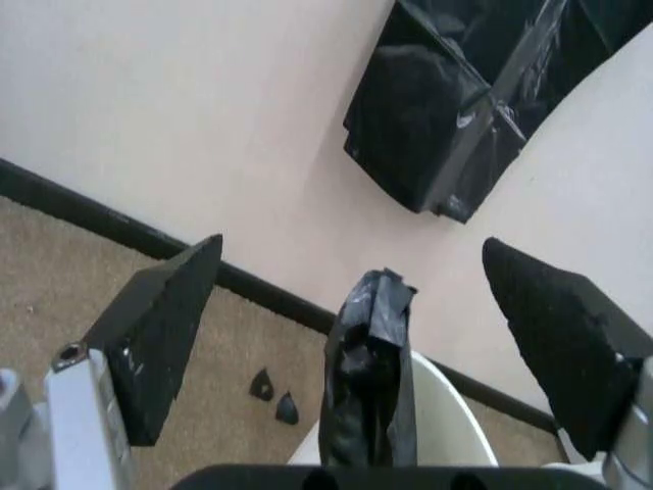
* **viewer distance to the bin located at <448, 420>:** 40.0 cm
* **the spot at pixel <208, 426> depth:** 52.5 cm
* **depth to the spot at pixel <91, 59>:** 44.0 cm
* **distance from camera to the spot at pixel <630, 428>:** 7.4 cm
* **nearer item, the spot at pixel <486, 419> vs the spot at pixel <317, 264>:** the spot at pixel <317, 264>
